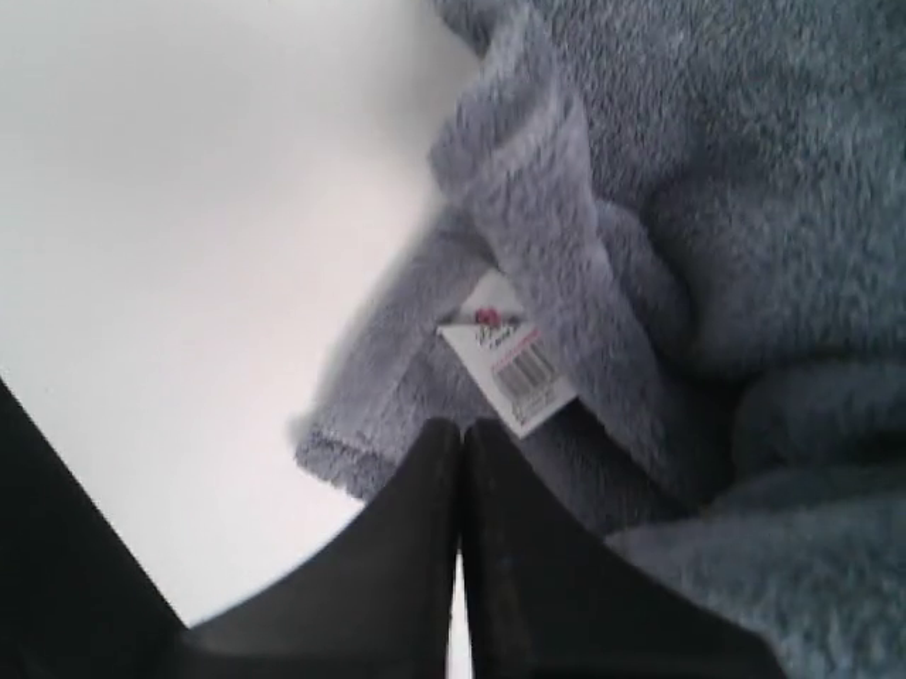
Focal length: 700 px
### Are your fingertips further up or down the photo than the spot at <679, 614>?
Up

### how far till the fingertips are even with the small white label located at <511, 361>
3.3 inches

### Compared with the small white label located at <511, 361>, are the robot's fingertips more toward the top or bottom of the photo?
Bottom

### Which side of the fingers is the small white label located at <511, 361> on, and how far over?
Right by 0.7 inches

